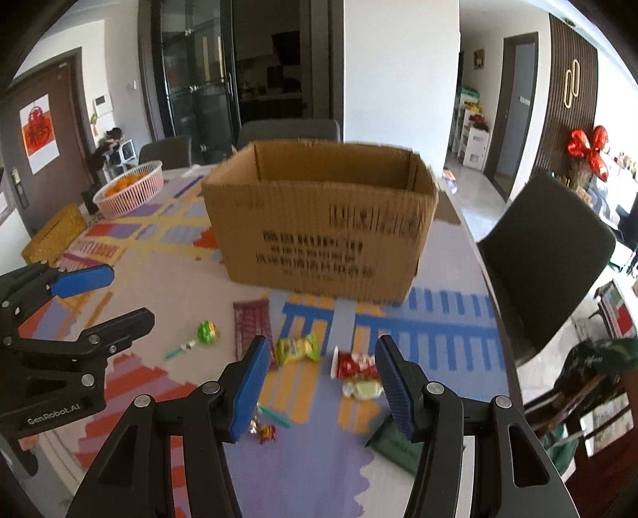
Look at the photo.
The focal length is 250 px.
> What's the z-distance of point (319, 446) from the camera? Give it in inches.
The depth is 7 in.
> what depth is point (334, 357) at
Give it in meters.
The camera is 0.24 m from point (334, 357).
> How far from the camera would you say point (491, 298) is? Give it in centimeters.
Its depth is about 29 cm.
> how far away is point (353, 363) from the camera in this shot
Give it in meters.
Around 0.22 m.
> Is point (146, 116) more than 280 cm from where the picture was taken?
nope
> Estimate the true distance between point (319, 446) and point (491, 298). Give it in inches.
About 12 in apart.
